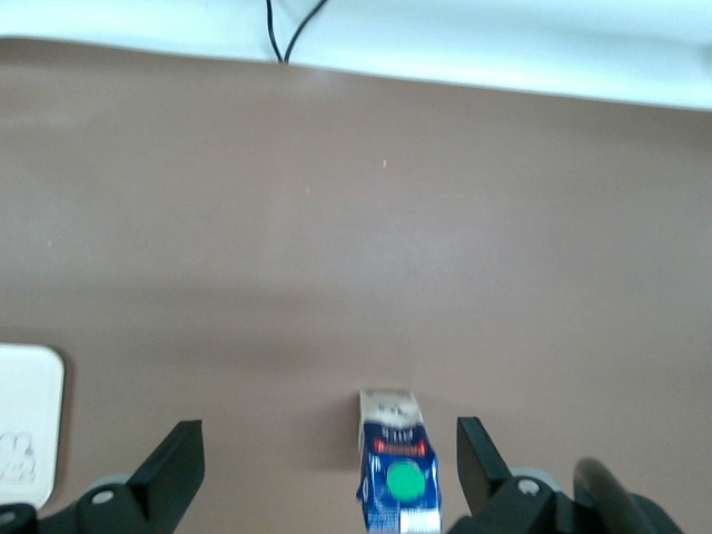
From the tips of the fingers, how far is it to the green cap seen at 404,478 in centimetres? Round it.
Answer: 28 cm
